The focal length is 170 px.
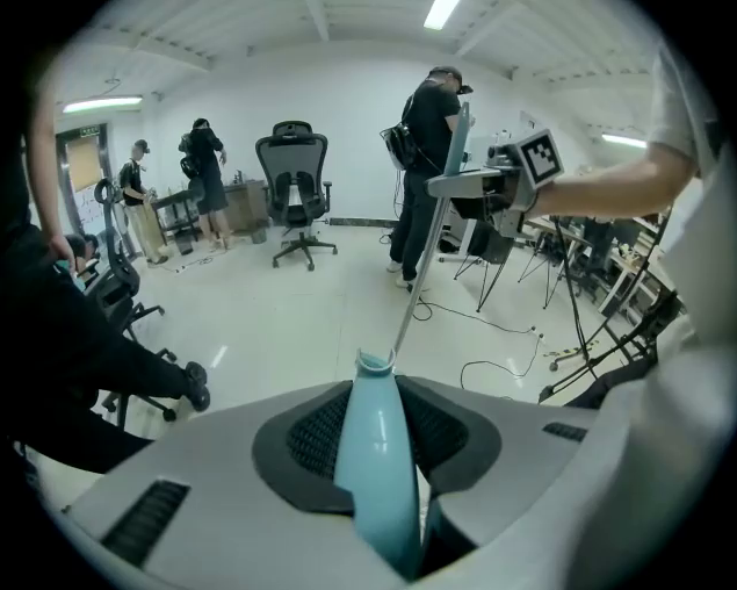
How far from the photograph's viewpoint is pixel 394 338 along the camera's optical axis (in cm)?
100.2

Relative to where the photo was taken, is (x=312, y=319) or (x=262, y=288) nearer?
(x=312, y=319)

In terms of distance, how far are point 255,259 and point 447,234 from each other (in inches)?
102.90

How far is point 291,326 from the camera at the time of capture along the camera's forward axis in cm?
101.9

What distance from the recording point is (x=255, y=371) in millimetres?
771

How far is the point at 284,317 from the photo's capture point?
42.21 inches

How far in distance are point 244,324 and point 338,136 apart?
2430 millimetres

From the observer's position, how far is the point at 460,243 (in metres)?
2.238

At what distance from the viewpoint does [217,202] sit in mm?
1490

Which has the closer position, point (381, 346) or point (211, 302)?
point (381, 346)

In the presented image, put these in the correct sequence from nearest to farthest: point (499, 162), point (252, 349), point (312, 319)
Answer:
1. point (499, 162)
2. point (252, 349)
3. point (312, 319)

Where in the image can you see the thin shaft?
[409,302]

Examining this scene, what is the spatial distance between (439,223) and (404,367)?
784 mm

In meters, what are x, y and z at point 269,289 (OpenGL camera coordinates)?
(-0.778, 0.040, -1.280)

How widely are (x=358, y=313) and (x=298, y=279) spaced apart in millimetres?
630

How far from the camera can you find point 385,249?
1964mm

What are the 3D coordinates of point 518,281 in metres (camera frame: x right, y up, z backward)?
(1.695, 0.148, -1.623)

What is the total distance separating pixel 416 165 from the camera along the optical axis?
0.942 m
